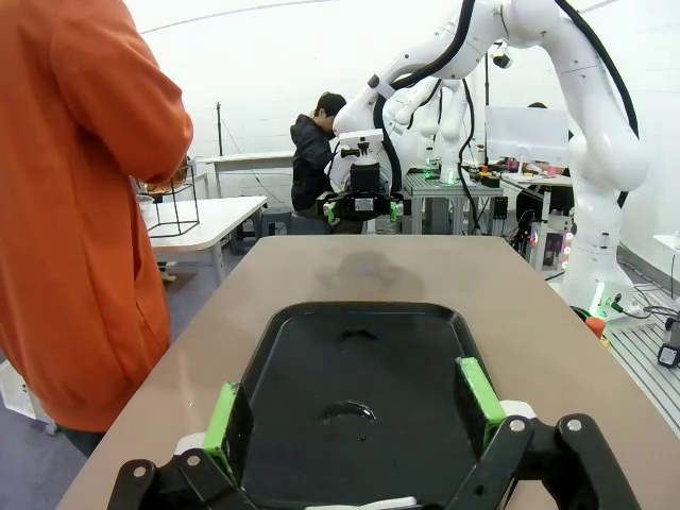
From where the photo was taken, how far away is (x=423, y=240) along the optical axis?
0.884 metres

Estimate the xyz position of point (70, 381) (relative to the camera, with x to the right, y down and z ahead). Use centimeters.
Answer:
(-34.7, 13.2, 37.9)

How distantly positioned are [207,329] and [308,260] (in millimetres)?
299

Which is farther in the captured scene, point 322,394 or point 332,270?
point 332,270

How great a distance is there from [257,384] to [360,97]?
579mm

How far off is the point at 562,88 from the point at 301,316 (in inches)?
26.07

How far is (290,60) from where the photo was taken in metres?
3.513

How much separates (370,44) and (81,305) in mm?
3918

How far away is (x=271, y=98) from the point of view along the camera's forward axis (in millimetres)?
3694

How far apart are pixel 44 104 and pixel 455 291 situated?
2.116 feet

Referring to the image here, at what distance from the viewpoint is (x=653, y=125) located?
7.352 ft

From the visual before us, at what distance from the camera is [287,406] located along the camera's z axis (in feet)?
1.245

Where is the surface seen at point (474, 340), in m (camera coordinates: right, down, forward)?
(0.157, 0.080, 0.456)

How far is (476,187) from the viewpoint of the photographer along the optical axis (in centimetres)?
229.8

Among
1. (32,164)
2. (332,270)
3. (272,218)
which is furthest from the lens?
(272,218)

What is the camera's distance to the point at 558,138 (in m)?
2.086

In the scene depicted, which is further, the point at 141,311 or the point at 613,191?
the point at 613,191

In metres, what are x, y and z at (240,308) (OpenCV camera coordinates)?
(-0.168, 0.050, 0.580)

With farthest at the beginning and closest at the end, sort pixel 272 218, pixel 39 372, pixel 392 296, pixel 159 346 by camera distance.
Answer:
pixel 272 218
pixel 392 296
pixel 159 346
pixel 39 372

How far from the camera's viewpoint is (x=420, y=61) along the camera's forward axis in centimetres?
64.2

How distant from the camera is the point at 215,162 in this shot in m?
3.424

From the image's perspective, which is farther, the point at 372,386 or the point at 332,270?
the point at 332,270

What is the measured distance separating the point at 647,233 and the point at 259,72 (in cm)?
403.8
